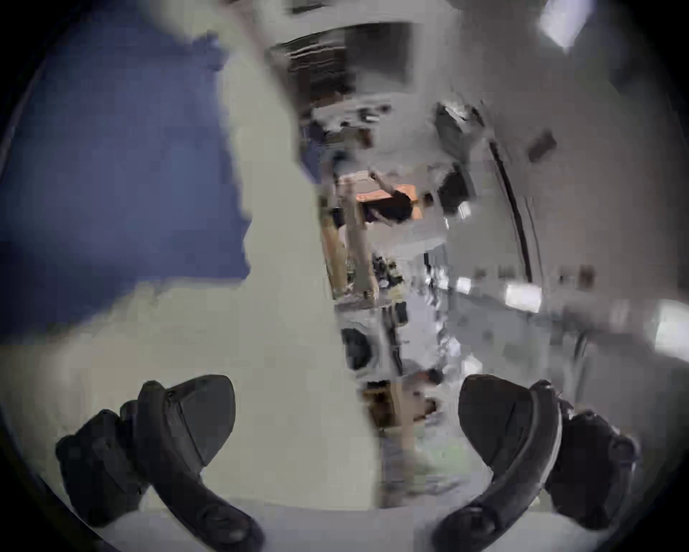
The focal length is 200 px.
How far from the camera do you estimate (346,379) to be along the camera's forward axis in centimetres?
90.6

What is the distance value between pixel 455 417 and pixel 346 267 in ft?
21.18

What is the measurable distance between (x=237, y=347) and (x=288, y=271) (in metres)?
0.30

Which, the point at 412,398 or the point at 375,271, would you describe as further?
the point at 375,271

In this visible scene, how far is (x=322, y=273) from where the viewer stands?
36.90 inches

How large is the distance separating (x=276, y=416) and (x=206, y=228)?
380 mm

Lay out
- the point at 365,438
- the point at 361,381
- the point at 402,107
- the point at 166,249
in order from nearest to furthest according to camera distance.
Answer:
1. the point at 166,249
2. the point at 365,438
3. the point at 361,381
4. the point at 402,107

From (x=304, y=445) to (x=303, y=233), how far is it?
0.70 m

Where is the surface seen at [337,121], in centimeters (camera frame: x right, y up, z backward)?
(-12.0, 266.6, -286.0)

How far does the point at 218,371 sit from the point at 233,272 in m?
0.17

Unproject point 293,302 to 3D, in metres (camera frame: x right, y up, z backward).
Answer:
(-0.147, -0.074, -0.566)

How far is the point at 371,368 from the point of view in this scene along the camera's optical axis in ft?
4.78

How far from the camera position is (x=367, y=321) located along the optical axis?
1.44m

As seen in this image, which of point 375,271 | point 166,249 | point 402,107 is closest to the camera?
point 166,249

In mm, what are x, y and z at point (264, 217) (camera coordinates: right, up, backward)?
(-202, 150, -477)

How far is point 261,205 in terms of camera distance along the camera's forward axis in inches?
18.25

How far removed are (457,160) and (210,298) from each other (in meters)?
6.71

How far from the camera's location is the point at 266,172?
497 mm

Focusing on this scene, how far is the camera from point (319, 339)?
706 mm

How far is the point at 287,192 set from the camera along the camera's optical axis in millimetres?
641

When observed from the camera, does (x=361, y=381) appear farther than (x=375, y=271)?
No

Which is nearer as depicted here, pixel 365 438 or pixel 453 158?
pixel 365 438

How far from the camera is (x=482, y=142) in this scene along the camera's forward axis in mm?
2880
